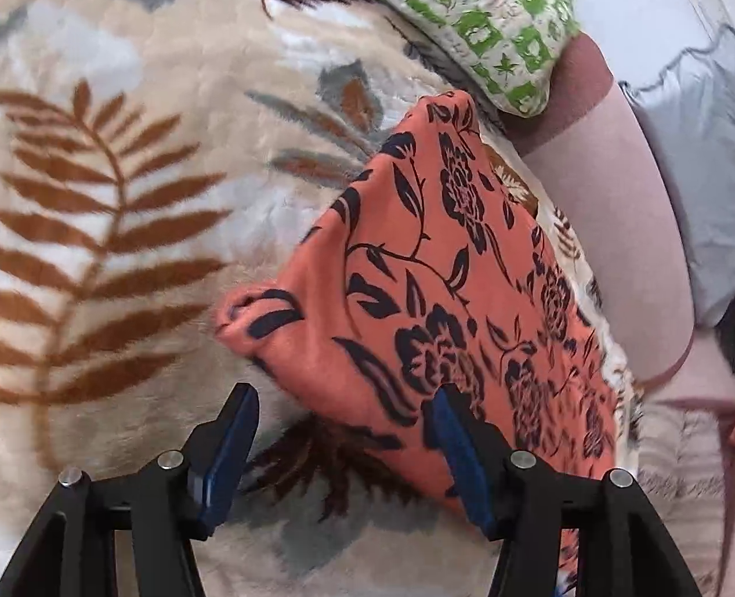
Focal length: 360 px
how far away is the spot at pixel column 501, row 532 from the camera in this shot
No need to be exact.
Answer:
Close to 6 cm.
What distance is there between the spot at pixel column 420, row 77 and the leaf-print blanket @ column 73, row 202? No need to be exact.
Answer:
30 cm or so.
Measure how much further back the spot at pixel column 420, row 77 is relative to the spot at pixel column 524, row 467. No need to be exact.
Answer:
22 cm more distance.
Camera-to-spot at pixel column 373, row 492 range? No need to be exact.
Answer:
It's 17 cm away.
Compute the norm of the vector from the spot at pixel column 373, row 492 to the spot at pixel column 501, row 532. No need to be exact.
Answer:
Roughly 12 cm.
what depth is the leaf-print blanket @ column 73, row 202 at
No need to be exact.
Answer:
Looks like 10 cm.
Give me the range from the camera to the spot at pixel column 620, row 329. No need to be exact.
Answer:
Maybe 59 cm.
